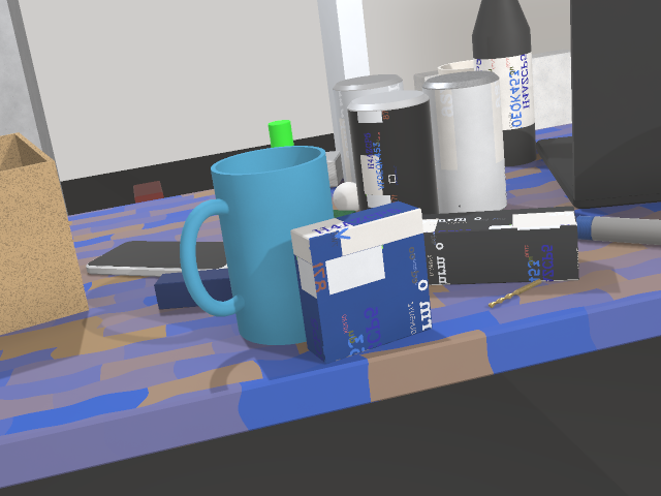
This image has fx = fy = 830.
In this photo, of the can at (468, 141) and the marker at (654, 231), the one closer to the camera is the marker.
Between the surface at (244, 283) and the phone at (155, 258), the nearer to the camera turns out to be the surface at (244, 283).
Relative to the camera, the surface at (60, 353) sits at a depth of 57.0 centimetres.
